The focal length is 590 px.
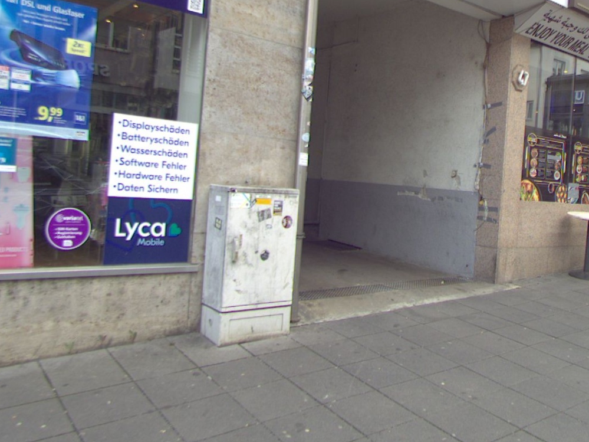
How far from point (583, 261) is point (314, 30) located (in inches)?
200

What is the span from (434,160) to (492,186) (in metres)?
0.97

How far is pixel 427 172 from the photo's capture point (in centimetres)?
743

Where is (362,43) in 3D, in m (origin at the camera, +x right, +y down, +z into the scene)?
(1.01, -2.54, 8.54)

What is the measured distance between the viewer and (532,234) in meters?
6.76

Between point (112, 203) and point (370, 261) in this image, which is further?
point (370, 261)

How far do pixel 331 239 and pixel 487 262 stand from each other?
294 cm

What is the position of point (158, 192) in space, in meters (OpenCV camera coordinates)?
(-0.95, -0.20, 4.35)

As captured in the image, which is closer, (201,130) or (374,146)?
(201,130)

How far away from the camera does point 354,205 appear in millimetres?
8643

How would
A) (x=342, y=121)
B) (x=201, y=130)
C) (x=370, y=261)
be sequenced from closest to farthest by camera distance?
(x=201, y=130)
(x=370, y=261)
(x=342, y=121)

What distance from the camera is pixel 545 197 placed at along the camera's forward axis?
22.6 feet

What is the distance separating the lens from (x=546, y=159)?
6.79 meters

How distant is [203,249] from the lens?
4503mm

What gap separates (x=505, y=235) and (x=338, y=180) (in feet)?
10.4

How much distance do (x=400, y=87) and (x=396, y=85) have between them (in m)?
0.08

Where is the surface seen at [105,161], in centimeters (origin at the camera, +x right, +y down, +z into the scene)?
(-124, -39, 409)

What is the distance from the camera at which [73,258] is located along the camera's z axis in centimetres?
460

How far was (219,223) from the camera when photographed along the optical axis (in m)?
4.35

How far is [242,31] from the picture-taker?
447 centimetres

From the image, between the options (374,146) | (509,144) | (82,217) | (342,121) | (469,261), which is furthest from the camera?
(342,121)

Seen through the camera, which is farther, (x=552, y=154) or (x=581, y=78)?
(x=581, y=78)

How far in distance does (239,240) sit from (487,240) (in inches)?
138
